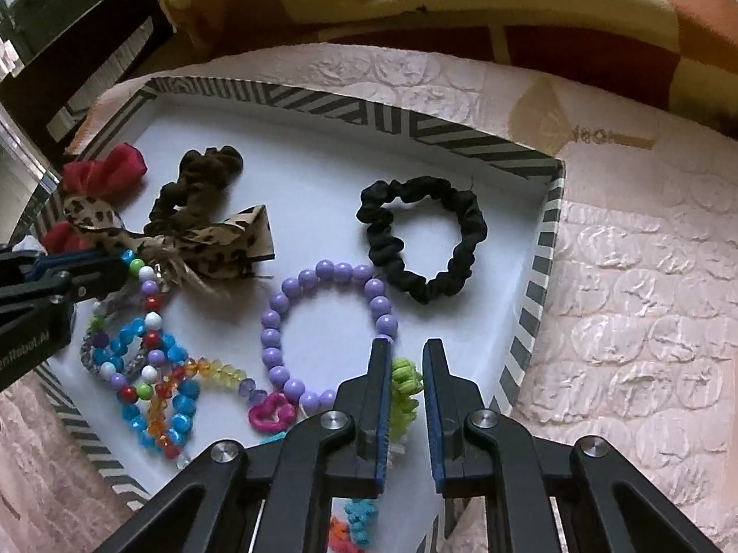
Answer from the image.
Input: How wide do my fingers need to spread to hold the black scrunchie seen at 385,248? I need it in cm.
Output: 5.5 centimeters.
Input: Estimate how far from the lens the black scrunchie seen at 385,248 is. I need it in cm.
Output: 16.1 centimeters.
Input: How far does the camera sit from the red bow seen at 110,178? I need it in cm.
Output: 19.0 centimeters.
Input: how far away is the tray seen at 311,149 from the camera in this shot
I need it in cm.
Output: 20.2 centimeters.
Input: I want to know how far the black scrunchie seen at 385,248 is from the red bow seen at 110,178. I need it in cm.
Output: 21.4 centimeters.
